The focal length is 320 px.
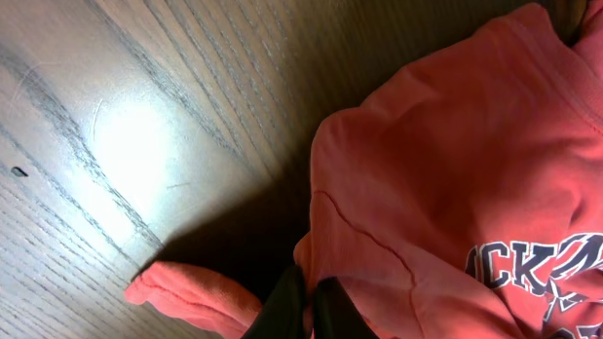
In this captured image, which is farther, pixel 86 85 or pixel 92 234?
pixel 92 234

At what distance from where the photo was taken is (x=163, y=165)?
16.2cm

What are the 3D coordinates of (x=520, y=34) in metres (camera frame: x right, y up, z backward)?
(0.113, 0.069, -0.158)

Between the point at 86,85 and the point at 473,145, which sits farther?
the point at 473,145

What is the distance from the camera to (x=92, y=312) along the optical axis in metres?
0.188

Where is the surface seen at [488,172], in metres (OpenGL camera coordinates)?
(0.108, -0.002, -0.179)

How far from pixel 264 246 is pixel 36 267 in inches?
4.80

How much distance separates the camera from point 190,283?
17.5 cm

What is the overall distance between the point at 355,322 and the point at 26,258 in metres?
0.190

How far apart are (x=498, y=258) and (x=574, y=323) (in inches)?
3.86

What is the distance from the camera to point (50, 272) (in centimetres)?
17.4

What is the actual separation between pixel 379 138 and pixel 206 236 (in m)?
0.111

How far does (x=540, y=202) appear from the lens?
17.8 cm

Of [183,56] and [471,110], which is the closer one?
[183,56]

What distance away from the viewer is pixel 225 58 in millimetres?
148

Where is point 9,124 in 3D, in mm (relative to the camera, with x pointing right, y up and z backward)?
(-131, 20, -143)

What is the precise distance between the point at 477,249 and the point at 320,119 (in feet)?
0.402

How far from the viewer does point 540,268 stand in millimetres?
195

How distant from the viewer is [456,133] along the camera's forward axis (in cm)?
17.3

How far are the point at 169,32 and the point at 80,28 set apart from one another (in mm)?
35

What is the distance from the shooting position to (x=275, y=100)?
15.9 cm
